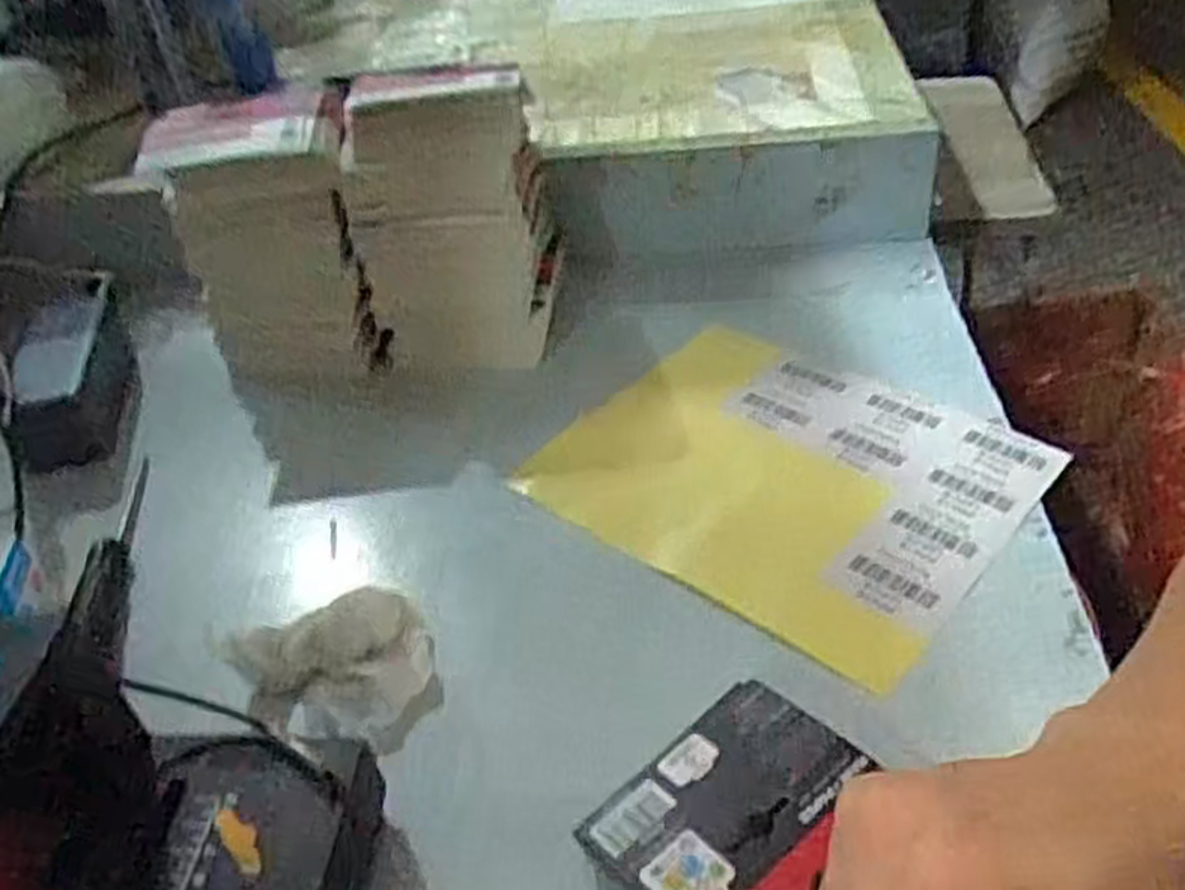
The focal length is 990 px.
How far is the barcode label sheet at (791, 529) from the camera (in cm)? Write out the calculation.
Edges: (512, 485), (1069, 456)
Physical span: about 30.7 cm
Span in pixels = sqrt((1069 - 512)^2 + (485 - 456)^2) = 558 px
Depth = focal length * physical span / span in pixels = 990 * 30.7 / 558 = 54.5 cm
